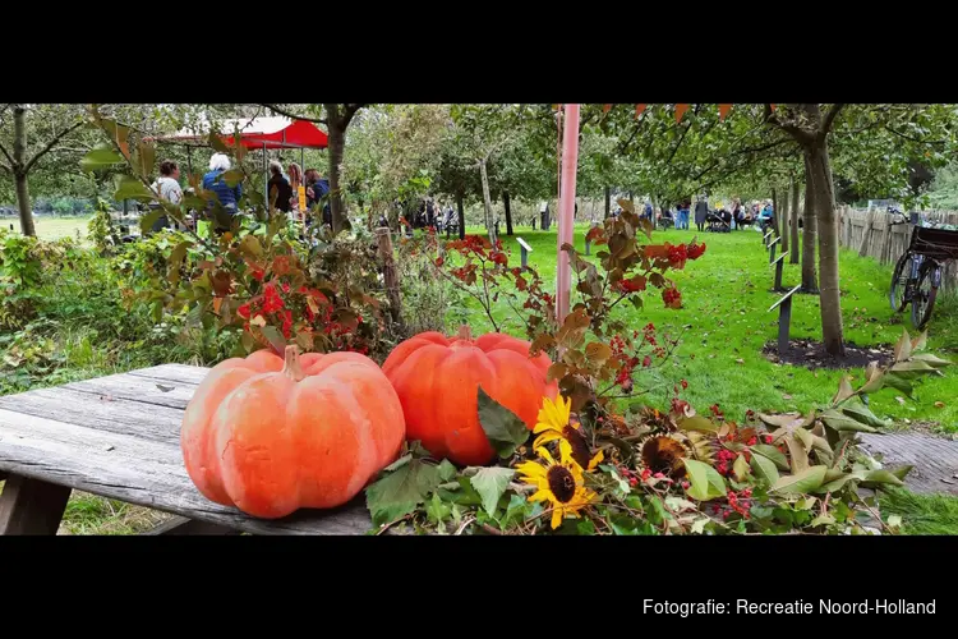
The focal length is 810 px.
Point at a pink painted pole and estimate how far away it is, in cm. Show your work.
Position in the image: (566, 210)
Edges: (561, 322), (571, 105)
Size in the image = sqrt((571 - 561)**2 + (322 - 105)**2) = 217 px
True size ~ 71.0 cm
Depth = focal length * true size / size in the image = 810 * 71.0 / 217 = 265.0 cm
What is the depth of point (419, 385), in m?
2.472
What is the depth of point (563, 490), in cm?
215.0
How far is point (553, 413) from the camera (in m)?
2.233
